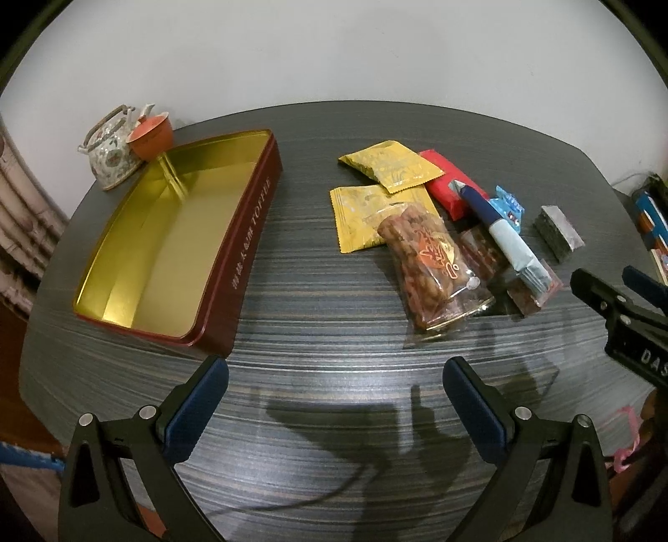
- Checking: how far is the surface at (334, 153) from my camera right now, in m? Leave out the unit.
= 0.290
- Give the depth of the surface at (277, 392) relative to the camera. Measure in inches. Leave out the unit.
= 6.4
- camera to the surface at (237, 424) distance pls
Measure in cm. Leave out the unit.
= 15.1
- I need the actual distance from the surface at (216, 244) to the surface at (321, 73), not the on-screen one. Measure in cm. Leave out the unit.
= 35.5
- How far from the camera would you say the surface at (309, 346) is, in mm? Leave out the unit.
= 178
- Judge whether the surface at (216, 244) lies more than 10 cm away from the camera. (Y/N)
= Y
